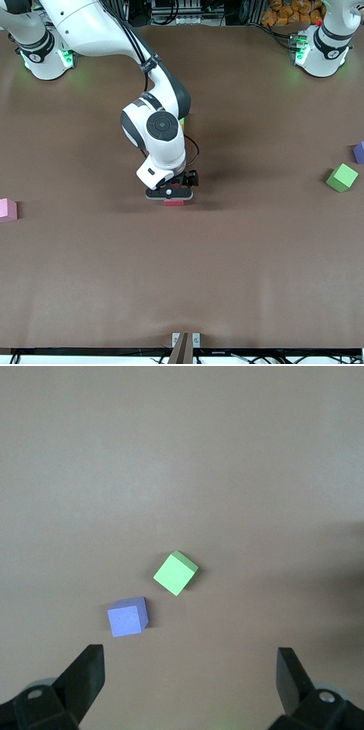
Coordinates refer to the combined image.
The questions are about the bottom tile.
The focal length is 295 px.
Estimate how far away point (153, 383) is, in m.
0.578
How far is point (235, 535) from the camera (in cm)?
62.0
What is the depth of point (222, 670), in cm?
67.1
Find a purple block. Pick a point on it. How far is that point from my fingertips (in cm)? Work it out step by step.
Where the fingertips would meet: at (190, 662), depth: about 16.4 cm
Purple block: at (128, 618), depth: about 59.7 cm
Ahead = object depth - fingertip depth = 59.7 - 16.4 = 43.3 cm
Right of the fingertips: about -15.4 cm
Down from the fingertips: about 7.4 cm
Straight-line distance = sqrt(ahead^2 + right^2 + down^2) = sqrt(43.3^2 + (-15.4)^2 + 7.4^2) = 46.5 cm
